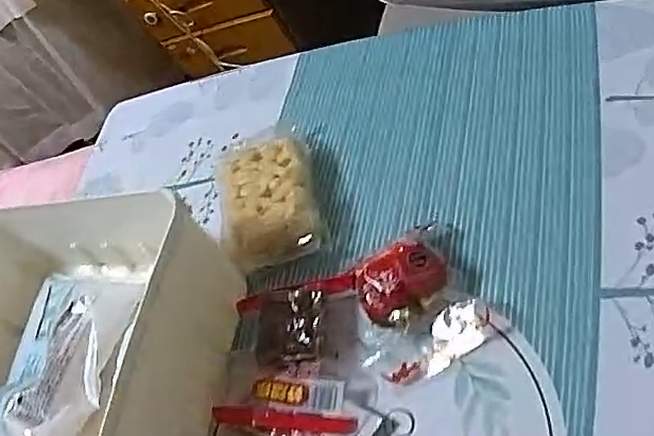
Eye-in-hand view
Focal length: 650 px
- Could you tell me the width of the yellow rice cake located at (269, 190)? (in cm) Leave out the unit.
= 6.2
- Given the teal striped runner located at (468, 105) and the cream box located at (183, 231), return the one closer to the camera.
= cream box
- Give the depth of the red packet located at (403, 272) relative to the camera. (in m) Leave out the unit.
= 0.331
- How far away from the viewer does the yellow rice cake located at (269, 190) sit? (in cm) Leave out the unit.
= 40.1
